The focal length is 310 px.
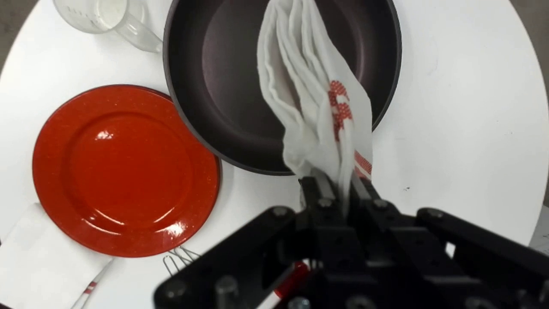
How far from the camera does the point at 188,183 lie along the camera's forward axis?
0.48 metres

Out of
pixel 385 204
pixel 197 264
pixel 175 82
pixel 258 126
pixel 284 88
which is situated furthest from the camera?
pixel 258 126

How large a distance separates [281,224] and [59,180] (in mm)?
470

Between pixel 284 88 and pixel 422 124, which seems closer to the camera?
pixel 284 88

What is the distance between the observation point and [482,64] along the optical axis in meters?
0.49

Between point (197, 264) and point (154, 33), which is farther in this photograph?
point (154, 33)

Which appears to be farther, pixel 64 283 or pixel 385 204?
pixel 64 283

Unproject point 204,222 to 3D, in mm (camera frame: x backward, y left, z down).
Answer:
(-481, 108, 101)

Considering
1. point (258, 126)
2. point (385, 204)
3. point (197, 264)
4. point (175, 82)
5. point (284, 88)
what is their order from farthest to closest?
point (258, 126) → point (175, 82) → point (284, 88) → point (385, 204) → point (197, 264)

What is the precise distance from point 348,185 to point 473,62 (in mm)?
460

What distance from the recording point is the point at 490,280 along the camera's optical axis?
10.4 cm

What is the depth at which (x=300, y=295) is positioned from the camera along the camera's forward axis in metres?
0.09

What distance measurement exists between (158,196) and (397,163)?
388 mm

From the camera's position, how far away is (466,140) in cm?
52.0

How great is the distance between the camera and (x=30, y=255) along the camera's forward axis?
0.48 meters

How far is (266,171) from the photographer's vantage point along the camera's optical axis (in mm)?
437

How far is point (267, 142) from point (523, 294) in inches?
15.77

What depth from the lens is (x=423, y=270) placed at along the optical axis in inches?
3.42

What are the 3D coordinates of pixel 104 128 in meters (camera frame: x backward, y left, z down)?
(-0.455, 0.247, -0.040)

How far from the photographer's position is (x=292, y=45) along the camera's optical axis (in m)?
0.17

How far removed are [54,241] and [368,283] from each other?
544 millimetres

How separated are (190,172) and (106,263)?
0.654 feet

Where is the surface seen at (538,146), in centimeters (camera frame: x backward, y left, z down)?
(-53.3, -44.5, -1.6)
